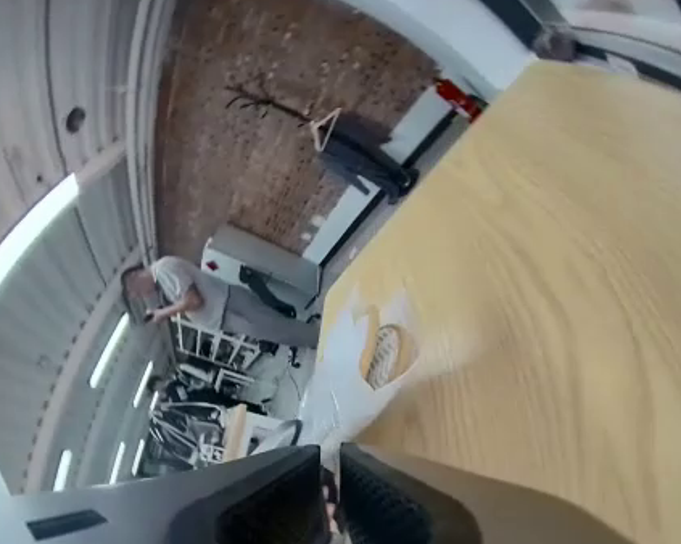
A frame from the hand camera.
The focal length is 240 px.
distance camera to the spot at pixel (242, 147) (feet): 8
lens-to-spot at pixel (153, 205) distance (feet): 9
greater camera distance (the spot at pixel (226, 119), the spot at pixel (314, 211)): spot at pixel (314, 211)
